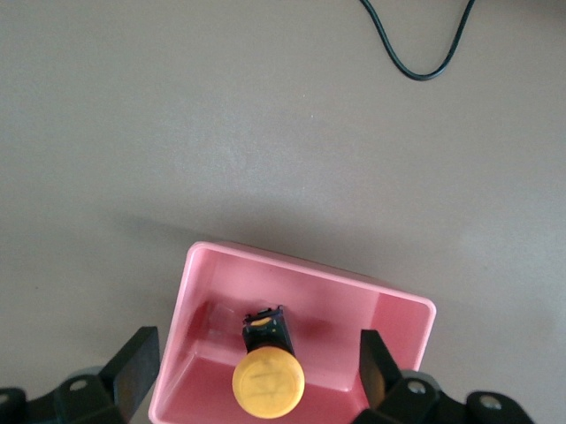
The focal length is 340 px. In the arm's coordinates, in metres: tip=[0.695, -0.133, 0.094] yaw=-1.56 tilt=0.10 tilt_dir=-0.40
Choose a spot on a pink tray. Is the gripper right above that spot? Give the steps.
Pink tray: pixel (231, 280)
Spot straight below the gripper: (264, 289)
Offset right in the picture ~ -0.025 m
Offset up in the picture ~ 0.007 m
Picture right, in the arm's axes = (cos(yaw), sin(yaw)) = (cos(-1.56), sin(-1.56)) = (0.011, -1.000)
Picture up, in the arm's axes = (-sin(yaw), cos(yaw)) = (1.000, 0.011)
Move = offset right * picture right + offset up * picture up = -0.025 * (0.011, -1.000) + 0.007 * (1.000, 0.011) = (0.007, 0.025) m
New position = tip + move = (0.695, -0.133) + (0.007, 0.025) = (0.702, -0.108) m
Length of the move = sqrt(0.007**2 + 0.025**2) = 0.026 m
Lined up (within 0.02 m)? 0.026 >= 0.02, so no
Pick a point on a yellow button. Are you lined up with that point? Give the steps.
Yellow button: pixel (268, 379)
Spot straight below the gripper: (264, 289)
Offset right in the picture ~ 0.003 m
Offset up in the picture ~ -0.029 m
Picture right, in the arm's axes = (cos(yaw), sin(yaw)) = (cos(-1.56), sin(-1.56)) = (0.011, -1.000)
Picture up, in the arm's axes = (-sin(yaw), cos(yaw)) = (1.000, 0.011)
Move = offset right * picture right + offset up * picture up = 0.003 * (0.011, -1.000) + (-0.029) * (1.000, 0.011) = (-0.029, -0.003) m
New position = tip + move = (0.695, -0.133) + (-0.029, -0.003) = (0.666, -0.136) m
Length of the move = sqrt((-0.029)**2 + (-0.003)**2) = 0.029 m
Lined up (within 0.02 m)? 0.029 >= 0.02, so no
